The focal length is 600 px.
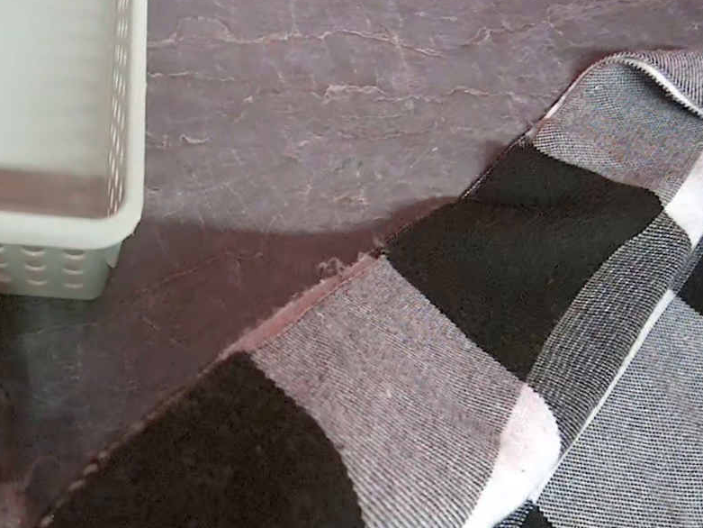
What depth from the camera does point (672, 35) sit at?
1.699 ft

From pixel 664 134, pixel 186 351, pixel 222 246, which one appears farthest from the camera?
pixel 664 134

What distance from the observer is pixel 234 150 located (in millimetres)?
326

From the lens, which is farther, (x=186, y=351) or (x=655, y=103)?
(x=655, y=103)

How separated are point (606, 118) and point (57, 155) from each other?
0.32 meters

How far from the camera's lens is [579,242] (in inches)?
13.36

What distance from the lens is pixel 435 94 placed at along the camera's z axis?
0.40 meters

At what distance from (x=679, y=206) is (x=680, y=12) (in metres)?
0.22

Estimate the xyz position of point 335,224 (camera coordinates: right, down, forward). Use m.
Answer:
(-0.012, -0.019, 0.333)

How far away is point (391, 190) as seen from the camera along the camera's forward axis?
0.36 metres

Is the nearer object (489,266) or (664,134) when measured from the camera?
(489,266)

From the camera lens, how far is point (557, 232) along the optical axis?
0.34 metres

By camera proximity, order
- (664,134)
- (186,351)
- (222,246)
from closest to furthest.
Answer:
(186,351)
(222,246)
(664,134)

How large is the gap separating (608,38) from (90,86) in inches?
14.25

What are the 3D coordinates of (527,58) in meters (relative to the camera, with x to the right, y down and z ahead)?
(0.107, -0.124, 0.449)

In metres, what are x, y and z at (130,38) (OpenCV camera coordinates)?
(-0.086, -0.082, 0.227)

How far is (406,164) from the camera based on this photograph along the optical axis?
0.37 m

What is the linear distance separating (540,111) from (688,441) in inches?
7.86

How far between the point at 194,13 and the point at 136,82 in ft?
0.51

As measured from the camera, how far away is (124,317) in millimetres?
263

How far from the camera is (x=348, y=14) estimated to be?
1.321 ft

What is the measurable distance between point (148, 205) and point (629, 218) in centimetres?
25.0

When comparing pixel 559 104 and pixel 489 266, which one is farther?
pixel 559 104
